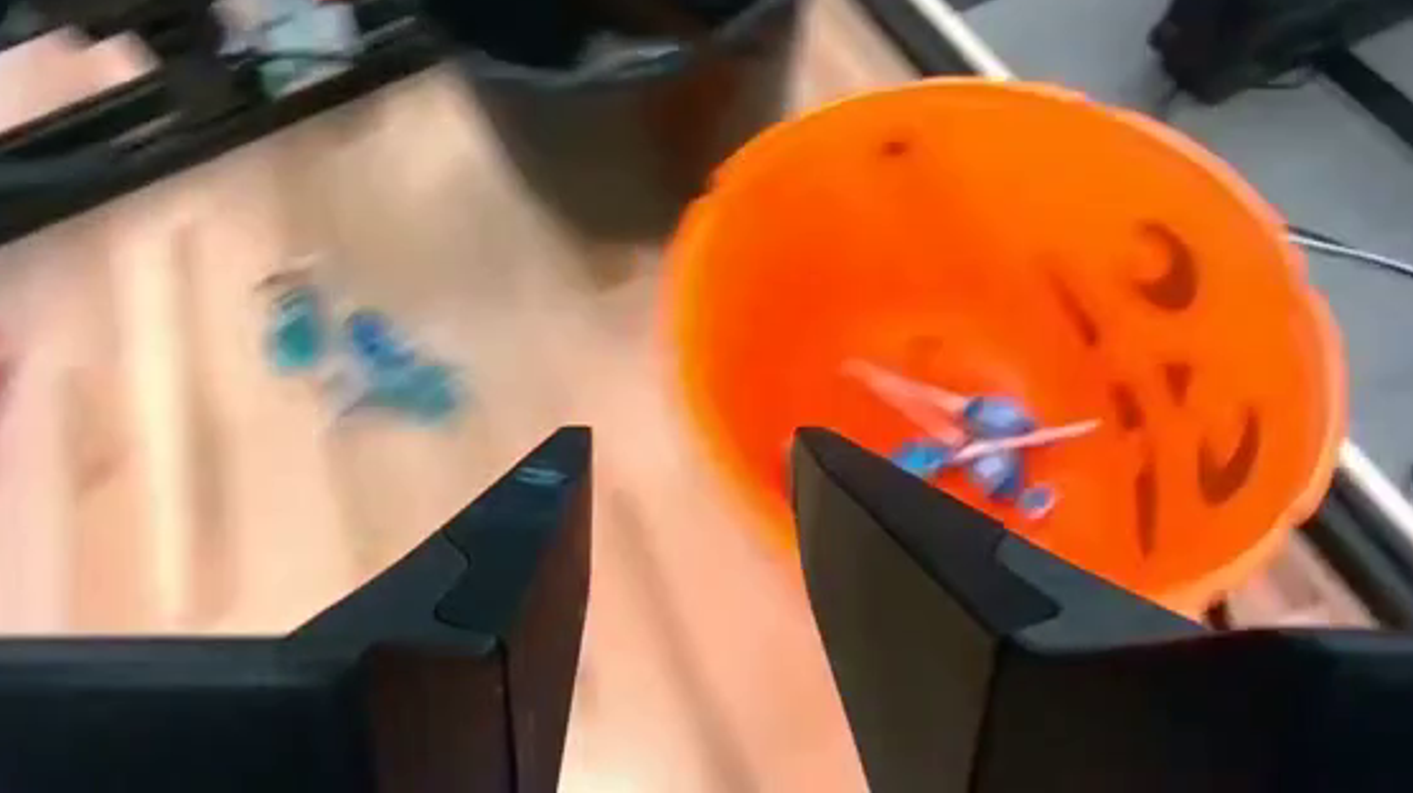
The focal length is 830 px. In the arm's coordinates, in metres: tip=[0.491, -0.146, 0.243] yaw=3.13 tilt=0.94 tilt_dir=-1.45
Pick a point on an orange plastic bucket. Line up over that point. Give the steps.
Orange plastic bucket: at (984, 235)
Going straight down, the gripper lands at: (773, 720)
Gap right in the image ≈ 0.098 m
Gap up in the image ≈ 0.161 m
Image right, in the arm's axes = (cos(yaw), sin(yaw)) = (cos(3.13), sin(3.13)) = (-1.000, 0.012)
Image up, in the arm's axes = (-sin(yaw), cos(yaw)) = (-0.012, -1.000)
Move = gap right × image right + gap up × image up = 0.098 × (-1.000, 0.012) + 0.161 × (-0.012, -1.000) = (-0.100, -0.160) m
New position = tip + move = (0.491, -0.146) + (-0.100, -0.160) = (0.391, -0.306) m
Length of the move = √((-0.100)² + (-0.160)²) = 0.189 m
Already lined up (within 0.02 m)? 0.189 ≥ 0.02, so no
